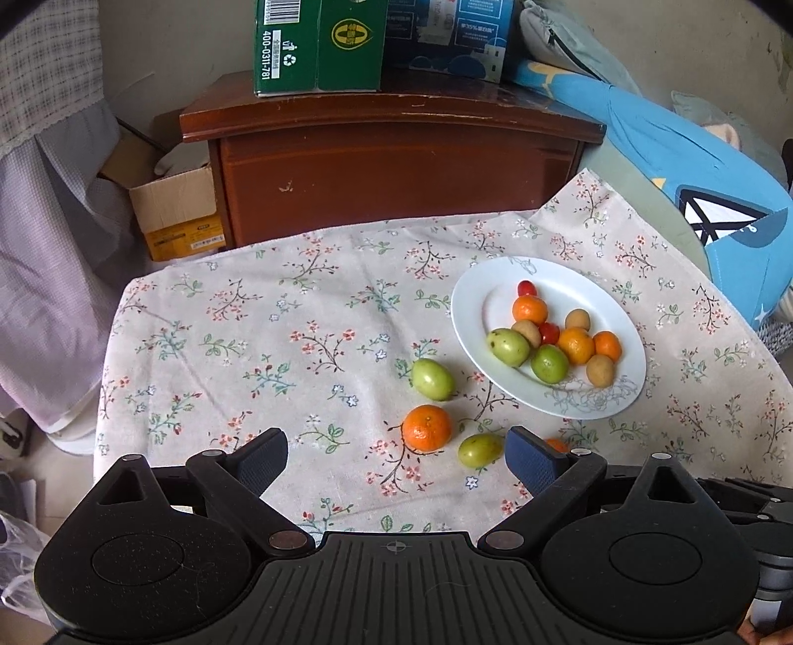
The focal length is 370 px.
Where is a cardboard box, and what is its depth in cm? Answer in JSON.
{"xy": [312, 45], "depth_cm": 23.5}
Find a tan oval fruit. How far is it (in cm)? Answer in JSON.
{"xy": [601, 370], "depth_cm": 27.9}
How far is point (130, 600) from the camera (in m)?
0.04
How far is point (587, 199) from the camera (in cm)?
40.4
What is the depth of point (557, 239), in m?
0.45
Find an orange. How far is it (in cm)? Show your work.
Location: (427, 424)
Edge pixels: (402, 428), (451, 428)
Apparent size = 451 - 402 = 49 px
True size: about 3.3 cm
Distance from the camera = focal length * true size / apparent size = 370 * 3.3 / 49 = 24.9 cm
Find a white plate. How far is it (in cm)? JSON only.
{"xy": [485, 292], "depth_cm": 35.4}
